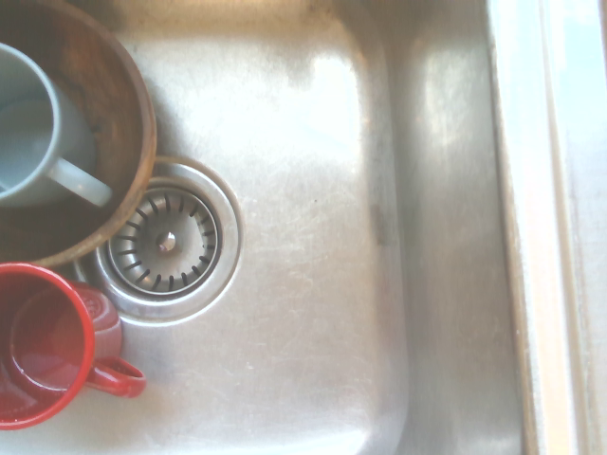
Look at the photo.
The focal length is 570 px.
Prompt: The grey-blue mug at pixel x=38, y=132 is how far from the camera? A rough figure will do.
Response: 0.39m

Prompt: Give me the depth of the red mug at pixel x=42, y=345. A rough figure will do.
Response: 0.37m

Prompt: So how far away from us is the brown bowl at pixel x=118, y=105 in this picture? A rough figure will do.
Response: 0.38m

Prompt: Can you tell how far the spot at pixel x=159, y=368 is from the camera? A rough figure will do.
Response: 0.39m

Prompt: Checking: how far is the drain strainer at pixel x=169, y=243 from the brown bowl at pixel x=118, y=105? A rough figure will do.
Response: 0.10m

